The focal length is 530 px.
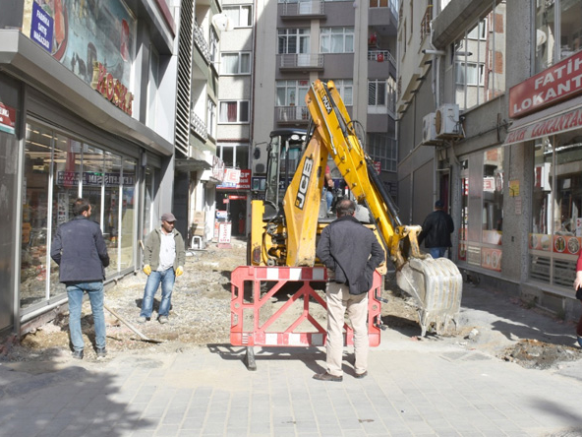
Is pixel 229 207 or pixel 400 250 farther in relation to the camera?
pixel 229 207

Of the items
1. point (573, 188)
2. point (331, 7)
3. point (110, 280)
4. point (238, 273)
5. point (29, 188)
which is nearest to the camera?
point (238, 273)

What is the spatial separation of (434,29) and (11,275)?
14002mm

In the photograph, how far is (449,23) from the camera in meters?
14.4

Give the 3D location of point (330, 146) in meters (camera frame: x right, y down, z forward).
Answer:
(0.58, -1.05, 7.78)

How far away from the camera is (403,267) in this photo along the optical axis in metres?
7.23

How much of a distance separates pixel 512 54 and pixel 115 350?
975cm

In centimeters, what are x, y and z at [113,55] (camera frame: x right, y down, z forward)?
(-357, -327, 1074)

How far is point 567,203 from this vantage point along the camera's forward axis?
9228mm

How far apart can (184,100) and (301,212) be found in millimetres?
10225

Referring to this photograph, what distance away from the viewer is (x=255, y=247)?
9.54 metres

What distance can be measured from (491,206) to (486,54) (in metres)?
3.76

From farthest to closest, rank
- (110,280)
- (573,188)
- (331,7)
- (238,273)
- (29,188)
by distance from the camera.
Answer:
(331,7), (110,280), (573,188), (29,188), (238,273)

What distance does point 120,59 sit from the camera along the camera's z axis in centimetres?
1125

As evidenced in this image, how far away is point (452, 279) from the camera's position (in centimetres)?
700

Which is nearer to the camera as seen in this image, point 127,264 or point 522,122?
point 522,122

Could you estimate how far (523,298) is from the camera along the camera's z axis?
405 inches

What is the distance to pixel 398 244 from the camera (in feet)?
23.6

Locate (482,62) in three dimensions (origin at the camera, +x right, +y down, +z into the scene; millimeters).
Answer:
(4754, -3874, 13290)

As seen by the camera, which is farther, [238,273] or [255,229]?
[255,229]

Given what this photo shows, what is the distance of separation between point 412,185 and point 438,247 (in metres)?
11.9

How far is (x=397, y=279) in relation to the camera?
7440 millimetres

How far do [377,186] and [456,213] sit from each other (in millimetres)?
7953
